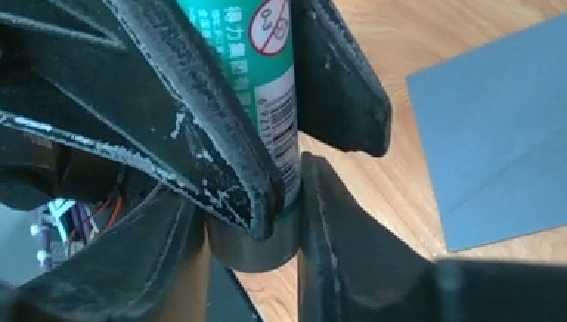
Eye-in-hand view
the camera and the spot at column 436, row 58 less than 90 cm apart?
yes
What depth would a depth sensor at the camera report for the spot at column 485, row 247?
35.9 cm
How far does the camera sit from the spot at column 40, row 130?
12.0 cm
In the actual world, the spot at column 265, row 70 is how far from the spot at column 436, row 58?
31.3 cm
How much extra distance from the camera does the spot at column 392, row 207 have compared with the spot at column 273, row 15?
30.0 cm
The spot at column 544, row 141 — depth?
34.7 cm
